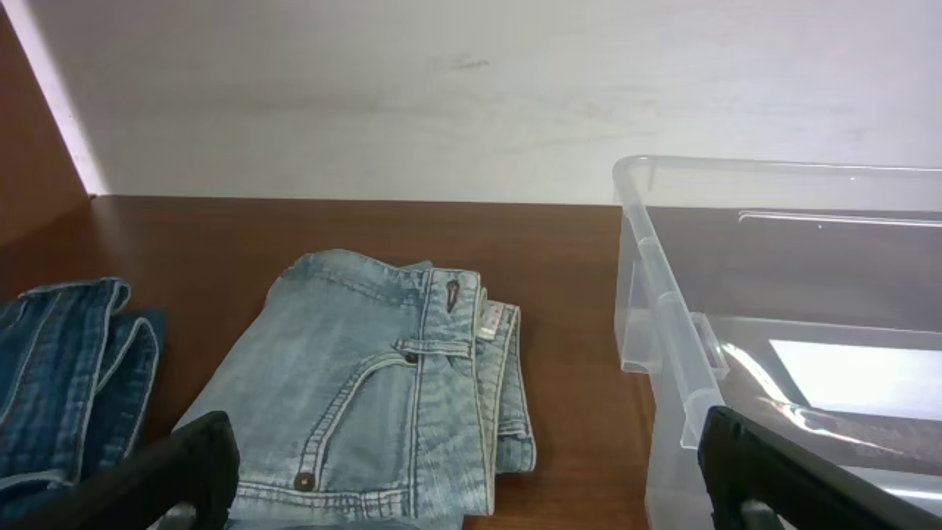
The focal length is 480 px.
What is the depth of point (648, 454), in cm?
29.3
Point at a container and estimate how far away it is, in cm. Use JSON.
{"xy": [780, 295], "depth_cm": 38.4}
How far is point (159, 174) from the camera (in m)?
0.65
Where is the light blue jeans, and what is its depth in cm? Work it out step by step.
Position in the image: (364, 389)
Opposite edges: (205, 389), (523, 389)
Apparent size = 523 - 205 = 318 px
Real size: about 19.7 cm
Distance from the camera = focal length * real size / apparent size = 480 * 19.7 / 318 = 29.7 cm
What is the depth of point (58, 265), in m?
0.50
